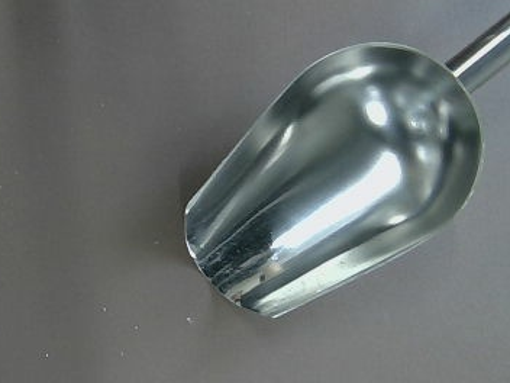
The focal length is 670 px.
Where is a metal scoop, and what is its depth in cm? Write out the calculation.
Position in the image: (336, 179)
Edges: (358, 45), (475, 178)
Size in pixels = √((475 − 358)² + (178 − 45)²) = 177 px
Actual size ≈ 8.3 cm
Depth = focal length × actual size / size in pixels = 670 × 8.3 / 177 = 31.4 cm
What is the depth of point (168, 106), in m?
0.352
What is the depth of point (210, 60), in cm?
35.3
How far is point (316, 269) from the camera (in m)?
0.332
